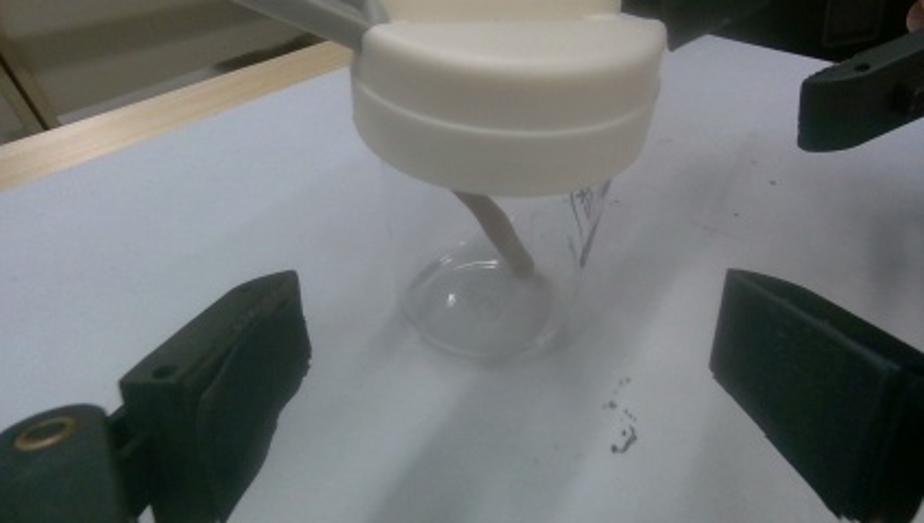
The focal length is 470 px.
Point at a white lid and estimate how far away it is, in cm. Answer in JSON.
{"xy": [504, 96], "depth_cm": 9.6}
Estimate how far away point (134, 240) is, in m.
0.218
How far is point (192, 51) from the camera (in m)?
1.287
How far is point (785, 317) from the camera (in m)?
0.076
